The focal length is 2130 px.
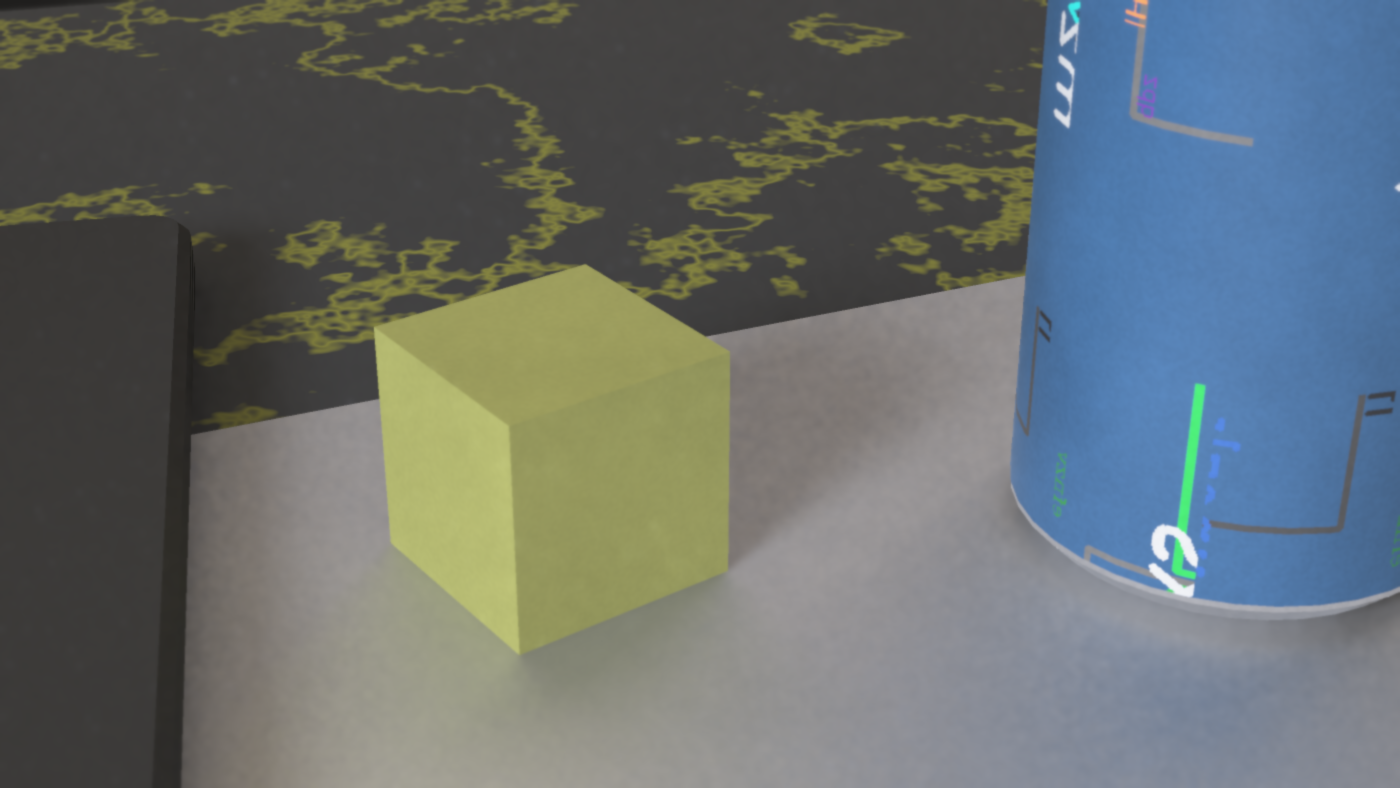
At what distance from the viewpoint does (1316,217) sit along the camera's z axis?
26.5cm

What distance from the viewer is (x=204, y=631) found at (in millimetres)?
295

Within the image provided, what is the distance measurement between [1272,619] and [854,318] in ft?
0.360

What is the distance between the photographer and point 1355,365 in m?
0.275

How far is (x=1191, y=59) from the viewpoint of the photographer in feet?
0.859

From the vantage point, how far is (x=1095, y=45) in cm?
27.3

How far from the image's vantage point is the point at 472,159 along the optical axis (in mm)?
451

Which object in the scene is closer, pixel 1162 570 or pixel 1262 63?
pixel 1262 63

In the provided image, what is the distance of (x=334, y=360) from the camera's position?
0.369 metres

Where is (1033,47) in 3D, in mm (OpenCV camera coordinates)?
(81, -84, 516)

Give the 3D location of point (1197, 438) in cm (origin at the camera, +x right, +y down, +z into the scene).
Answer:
(6.6, 0.6, 28.3)

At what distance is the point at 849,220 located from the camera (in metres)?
0.423

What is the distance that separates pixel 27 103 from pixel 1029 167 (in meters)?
0.224

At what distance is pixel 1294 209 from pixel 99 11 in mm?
363

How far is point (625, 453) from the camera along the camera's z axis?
0.288 m

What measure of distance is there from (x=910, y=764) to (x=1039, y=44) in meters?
0.287

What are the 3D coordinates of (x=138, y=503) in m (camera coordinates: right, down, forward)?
(-0.080, 0.016, 0.302)

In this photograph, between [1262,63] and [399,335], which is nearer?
[1262,63]

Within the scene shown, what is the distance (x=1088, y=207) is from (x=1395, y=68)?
4.4 centimetres

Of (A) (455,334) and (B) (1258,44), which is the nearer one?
(B) (1258,44)

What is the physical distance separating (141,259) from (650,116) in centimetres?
13.7
